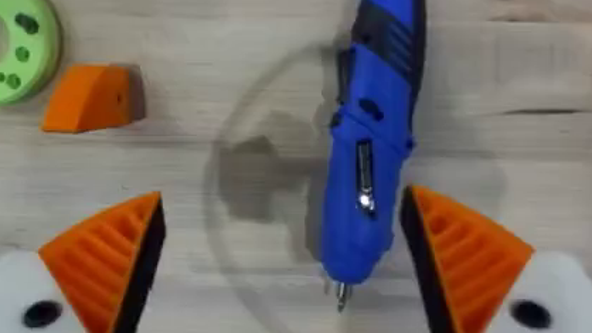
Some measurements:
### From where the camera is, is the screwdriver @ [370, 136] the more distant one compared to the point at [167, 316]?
nope

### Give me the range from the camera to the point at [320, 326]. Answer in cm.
about 38.2 cm

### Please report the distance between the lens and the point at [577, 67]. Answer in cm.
about 35.6 cm

